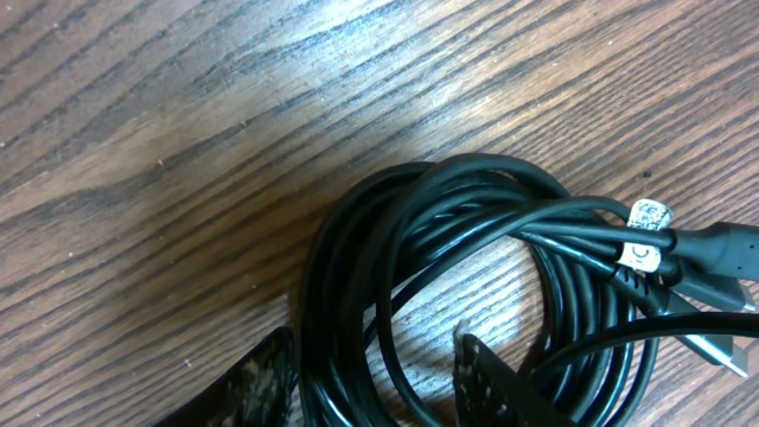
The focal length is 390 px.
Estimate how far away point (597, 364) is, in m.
0.11
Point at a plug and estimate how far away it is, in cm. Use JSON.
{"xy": [720, 247], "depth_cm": 9.6}
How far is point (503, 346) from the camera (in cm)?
12.7
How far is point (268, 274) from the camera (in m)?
0.11
